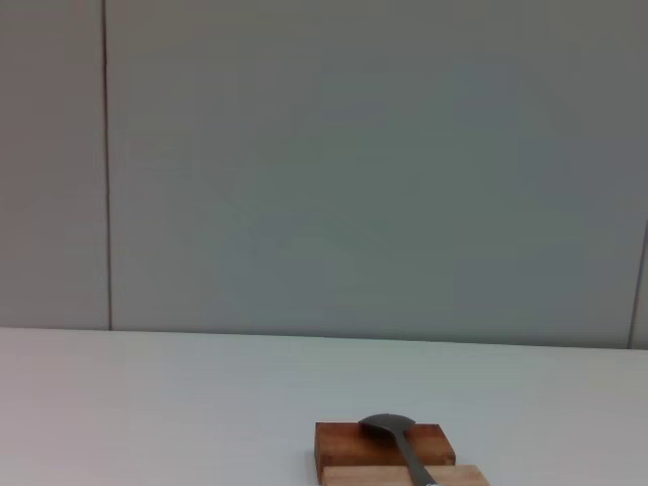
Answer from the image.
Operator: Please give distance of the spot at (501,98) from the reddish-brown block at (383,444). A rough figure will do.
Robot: 0.28 meters.
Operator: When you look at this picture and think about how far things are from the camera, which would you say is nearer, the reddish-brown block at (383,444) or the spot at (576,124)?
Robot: The reddish-brown block at (383,444).
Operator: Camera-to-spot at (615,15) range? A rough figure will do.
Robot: 0.43 meters.
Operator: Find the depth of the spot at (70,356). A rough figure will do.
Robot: 0.43 meters.
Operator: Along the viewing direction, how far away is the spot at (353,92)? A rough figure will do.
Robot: 0.44 meters.
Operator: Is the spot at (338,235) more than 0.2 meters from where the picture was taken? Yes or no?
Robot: Yes.
